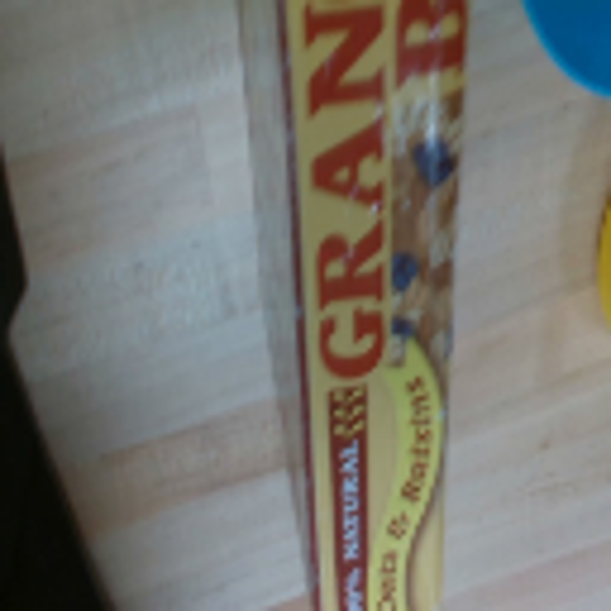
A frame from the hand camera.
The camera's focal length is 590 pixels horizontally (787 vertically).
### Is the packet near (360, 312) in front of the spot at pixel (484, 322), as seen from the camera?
yes

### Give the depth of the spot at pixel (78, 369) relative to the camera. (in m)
around 0.268 meters

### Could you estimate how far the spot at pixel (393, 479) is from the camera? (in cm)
around 15.0 centimeters

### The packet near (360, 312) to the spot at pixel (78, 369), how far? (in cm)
around 18.1 centimeters

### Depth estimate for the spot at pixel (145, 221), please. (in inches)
around 9.7 inches

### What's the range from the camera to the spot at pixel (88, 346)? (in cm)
around 26.5 centimeters

